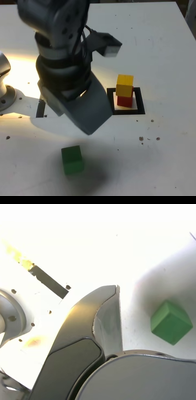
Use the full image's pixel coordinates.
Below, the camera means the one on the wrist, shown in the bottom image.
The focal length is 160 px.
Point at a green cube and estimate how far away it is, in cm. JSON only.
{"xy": [171, 322], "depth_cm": 20.7}
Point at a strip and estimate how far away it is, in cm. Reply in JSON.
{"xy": [49, 282], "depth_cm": 25.6}
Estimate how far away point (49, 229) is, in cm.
22.1
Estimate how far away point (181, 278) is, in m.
0.221
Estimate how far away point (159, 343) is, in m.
0.274
